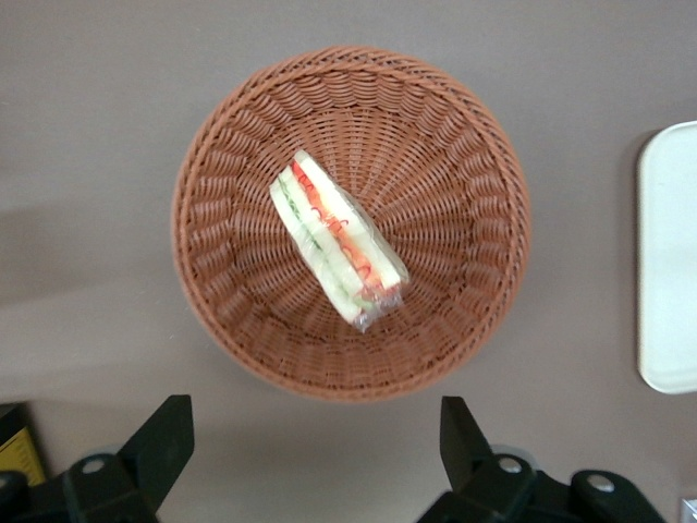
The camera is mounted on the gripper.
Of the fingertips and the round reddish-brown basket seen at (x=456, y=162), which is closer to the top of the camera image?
The round reddish-brown basket seen at (x=456, y=162).

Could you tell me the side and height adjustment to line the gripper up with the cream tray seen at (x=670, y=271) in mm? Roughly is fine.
Right: 323 millimeters; up: 7 millimeters.

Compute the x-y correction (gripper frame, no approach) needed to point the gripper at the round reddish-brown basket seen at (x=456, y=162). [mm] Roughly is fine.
Right: 106 millimeters; up: 108 millimeters.

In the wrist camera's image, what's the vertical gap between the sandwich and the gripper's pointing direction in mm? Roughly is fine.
Up: 49 millimeters.

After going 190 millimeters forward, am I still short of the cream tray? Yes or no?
Yes.

